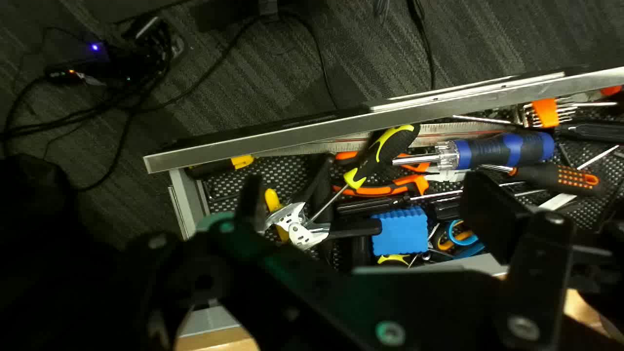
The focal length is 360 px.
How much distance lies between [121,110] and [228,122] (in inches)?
12.99

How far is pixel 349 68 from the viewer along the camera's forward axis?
1.107 metres

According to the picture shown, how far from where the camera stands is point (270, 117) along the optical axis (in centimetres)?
113.3

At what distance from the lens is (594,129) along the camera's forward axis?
46.0cm

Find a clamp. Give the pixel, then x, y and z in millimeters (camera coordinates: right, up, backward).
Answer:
(307, 236), at (-7, -72, -432)

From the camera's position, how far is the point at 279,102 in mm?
1122

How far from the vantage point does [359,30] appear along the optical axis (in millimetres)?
1084

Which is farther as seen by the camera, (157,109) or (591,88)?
(157,109)

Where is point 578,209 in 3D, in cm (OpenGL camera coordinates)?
(37.6, -4.7, -50.7)

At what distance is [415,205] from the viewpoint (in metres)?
0.462

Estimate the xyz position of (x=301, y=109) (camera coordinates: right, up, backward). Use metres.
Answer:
(-0.038, 0.212, -1.132)

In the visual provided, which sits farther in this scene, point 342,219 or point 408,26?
point 408,26

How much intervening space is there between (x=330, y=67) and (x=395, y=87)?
0.700ft

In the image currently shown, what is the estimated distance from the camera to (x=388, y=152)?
1.357 feet

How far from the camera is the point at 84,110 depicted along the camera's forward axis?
111.0 cm

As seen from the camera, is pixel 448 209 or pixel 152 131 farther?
pixel 152 131

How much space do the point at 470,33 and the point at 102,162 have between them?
1.226 meters

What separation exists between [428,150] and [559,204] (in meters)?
0.201
